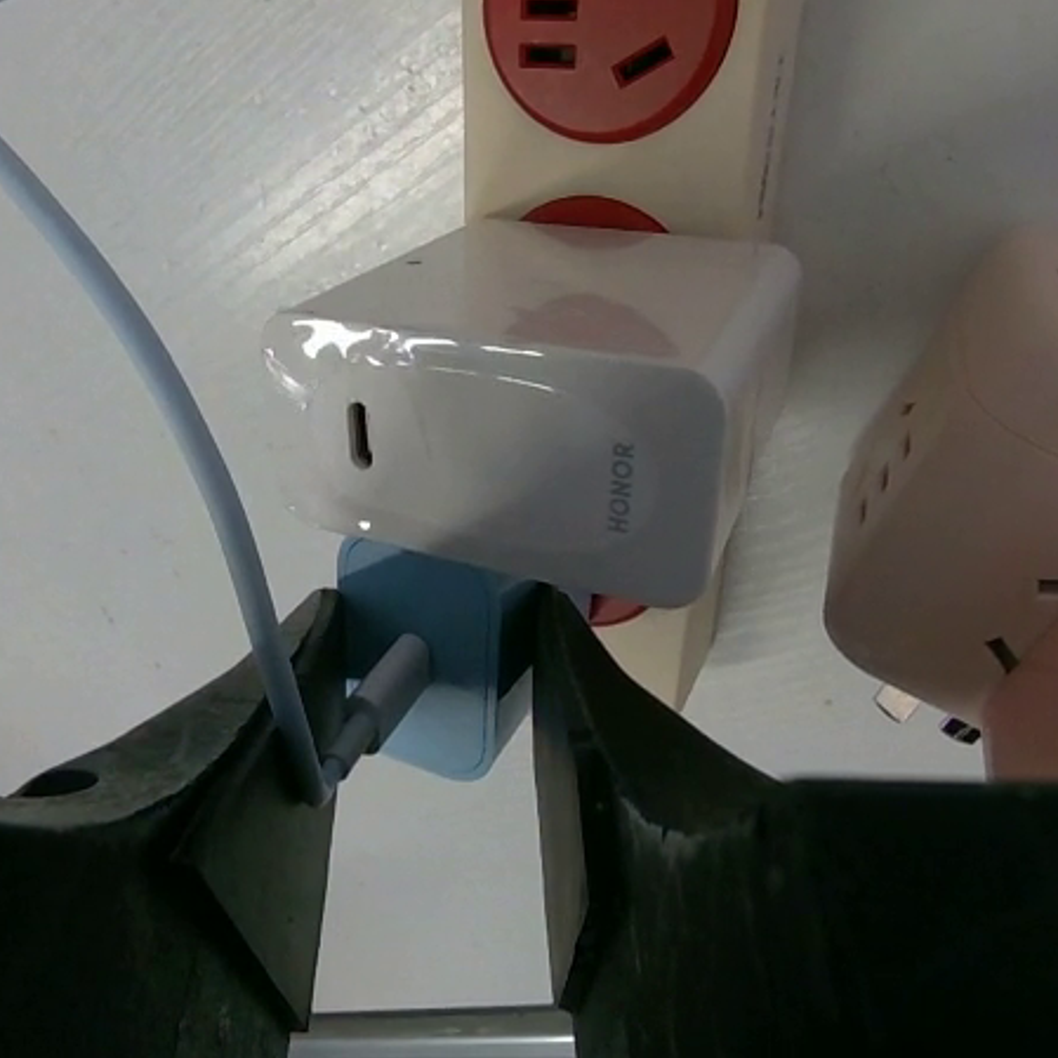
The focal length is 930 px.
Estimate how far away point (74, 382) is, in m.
0.238
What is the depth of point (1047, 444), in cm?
10.9
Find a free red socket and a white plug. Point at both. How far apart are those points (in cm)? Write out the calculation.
Free red socket: pixel (609, 27), depth ≈ 12.5 cm
White plug: pixel (540, 404), depth ≈ 9.8 cm
Gap in the image plane ≈ 5.5 cm
Depth gap = 12.5 − 9.8 = 2.7 cm
Total distance = √(gap in the image plane² + depth gap²) = √(5.5² + 2.7²) = 6.1 cm
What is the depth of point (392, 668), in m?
0.107
